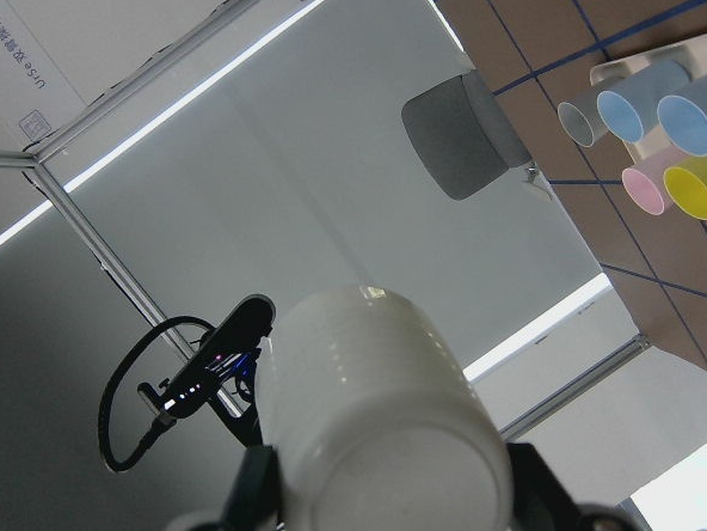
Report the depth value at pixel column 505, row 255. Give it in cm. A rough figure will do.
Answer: I'd estimate 240cm.
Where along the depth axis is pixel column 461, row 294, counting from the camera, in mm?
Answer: Pixel column 461, row 294 sits about 2423mm away.
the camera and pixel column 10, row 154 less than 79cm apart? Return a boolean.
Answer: false
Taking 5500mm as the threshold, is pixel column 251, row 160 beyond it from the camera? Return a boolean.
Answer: false
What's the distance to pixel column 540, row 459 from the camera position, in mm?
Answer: 140mm, roughly.
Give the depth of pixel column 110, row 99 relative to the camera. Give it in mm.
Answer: Looks like 1175mm.
